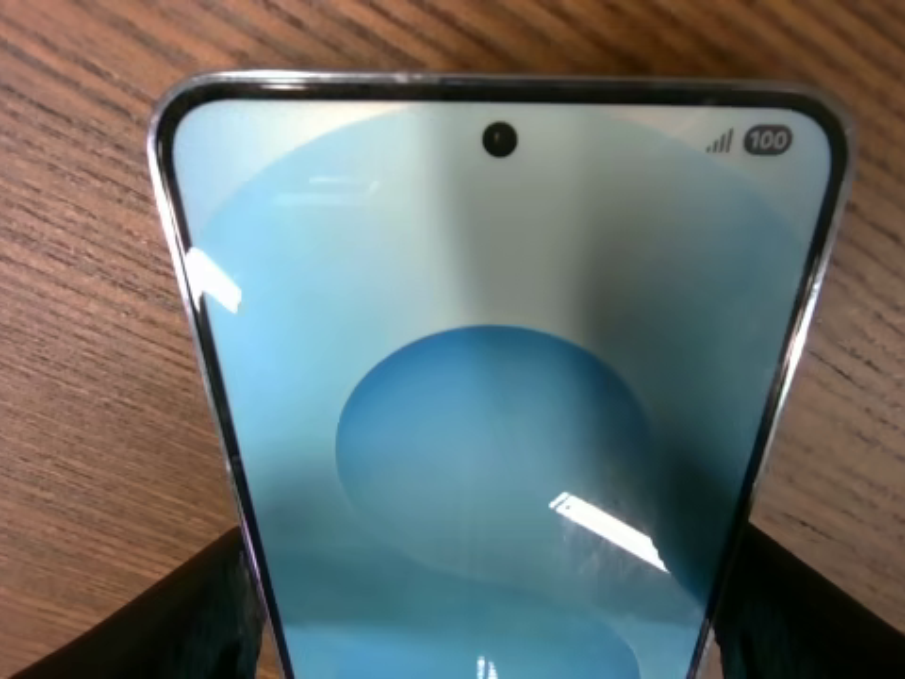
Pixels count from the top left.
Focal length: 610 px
1. In its own camera frame, must the tool tip rise or drop to point straight at the phone at (x=500, y=261)?
A) down B) up
B) up
2. My fingers vs the phone at (x=500, y=261): how far apart, left to right (centimeters)?
right: 0.2 centimeters
